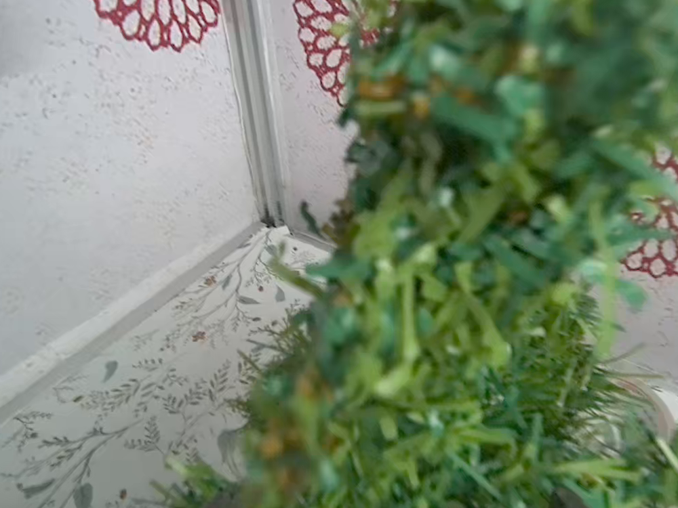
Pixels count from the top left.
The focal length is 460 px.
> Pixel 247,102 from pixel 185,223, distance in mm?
My estimate is 169 mm.
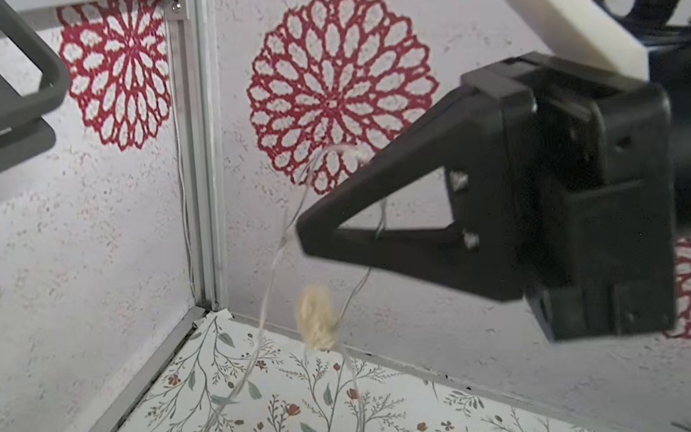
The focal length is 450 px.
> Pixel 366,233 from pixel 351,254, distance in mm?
My estimate is 10 mm.
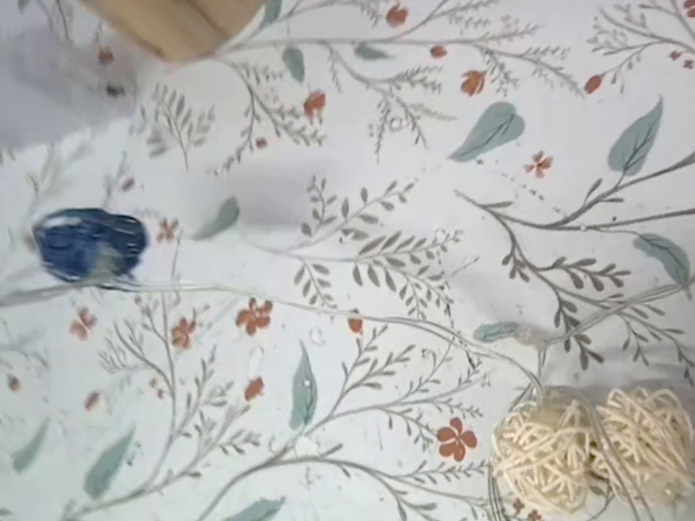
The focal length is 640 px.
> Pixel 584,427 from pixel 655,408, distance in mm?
My estimate is 23 mm.
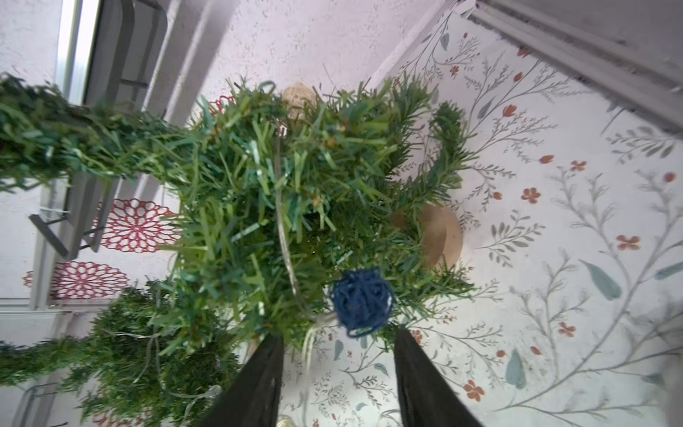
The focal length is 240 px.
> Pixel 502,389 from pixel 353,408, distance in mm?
My estimate is 217 mm.
